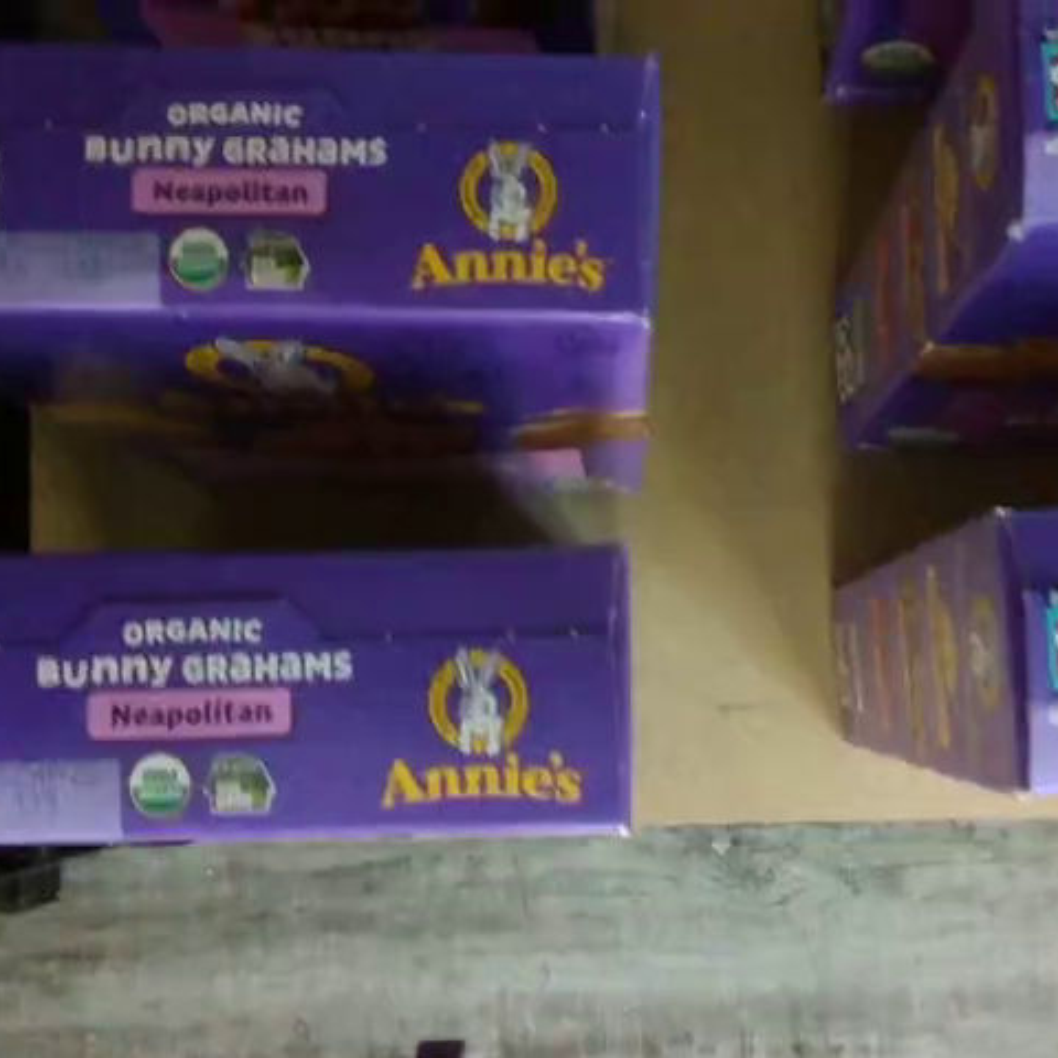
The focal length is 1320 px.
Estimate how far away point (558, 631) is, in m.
0.208
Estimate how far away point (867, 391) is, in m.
0.365
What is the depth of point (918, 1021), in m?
0.455
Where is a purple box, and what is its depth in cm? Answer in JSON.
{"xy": [91, 699], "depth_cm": 20.9}
